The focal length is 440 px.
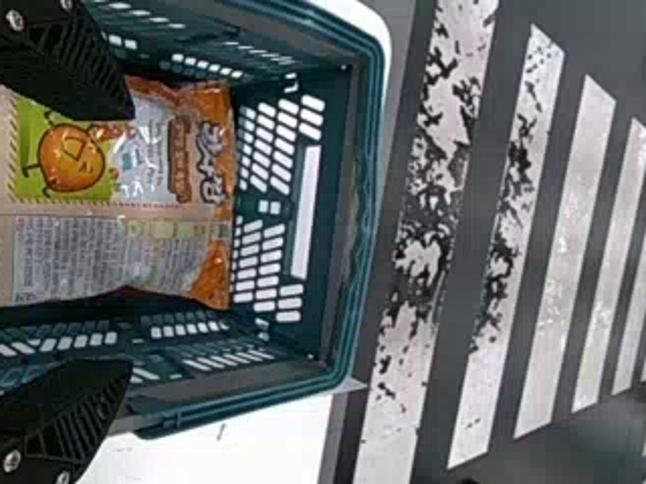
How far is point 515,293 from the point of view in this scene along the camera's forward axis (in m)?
2.492

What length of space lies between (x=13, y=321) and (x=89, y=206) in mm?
102

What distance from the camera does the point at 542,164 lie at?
2.452 m

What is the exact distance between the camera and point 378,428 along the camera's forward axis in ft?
6.060

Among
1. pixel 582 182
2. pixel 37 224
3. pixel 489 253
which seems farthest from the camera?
pixel 582 182

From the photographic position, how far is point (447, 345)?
210.3 cm

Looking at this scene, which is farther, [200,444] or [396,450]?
[396,450]

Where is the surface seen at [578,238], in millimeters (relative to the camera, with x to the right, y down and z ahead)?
(1667, -20, 2965)

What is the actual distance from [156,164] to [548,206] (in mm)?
2707

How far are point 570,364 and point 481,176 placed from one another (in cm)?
196.3

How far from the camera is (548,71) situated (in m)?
2.342

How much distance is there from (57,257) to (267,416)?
0.278m

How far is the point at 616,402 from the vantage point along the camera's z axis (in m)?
4.227

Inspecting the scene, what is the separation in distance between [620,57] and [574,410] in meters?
2.559

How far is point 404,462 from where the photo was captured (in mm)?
2018

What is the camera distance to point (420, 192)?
1.786 meters

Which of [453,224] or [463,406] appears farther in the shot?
[463,406]

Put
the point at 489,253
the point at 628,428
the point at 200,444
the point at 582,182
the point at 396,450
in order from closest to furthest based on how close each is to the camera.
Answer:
1. the point at 200,444
2. the point at 396,450
3. the point at 489,253
4. the point at 582,182
5. the point at 628,428

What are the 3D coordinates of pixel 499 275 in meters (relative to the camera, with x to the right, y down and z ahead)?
(0.912, 0.173, 2.331)

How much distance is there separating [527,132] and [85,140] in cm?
242.2

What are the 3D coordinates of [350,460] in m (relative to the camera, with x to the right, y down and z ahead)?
(0.106, 0.878, 1.760)

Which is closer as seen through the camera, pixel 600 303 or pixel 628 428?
pixel 600 303

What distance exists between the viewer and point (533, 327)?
8.937 ft
